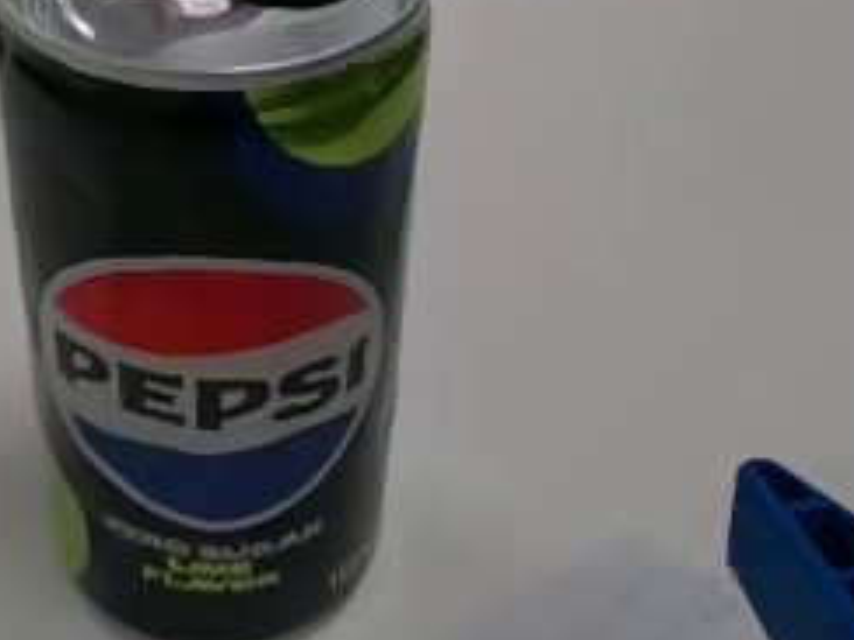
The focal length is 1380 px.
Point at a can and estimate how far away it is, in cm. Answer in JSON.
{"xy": [215, 131], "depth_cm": 14.5}
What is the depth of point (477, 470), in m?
0.230
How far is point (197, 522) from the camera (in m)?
0.184
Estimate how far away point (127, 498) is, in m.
0.184
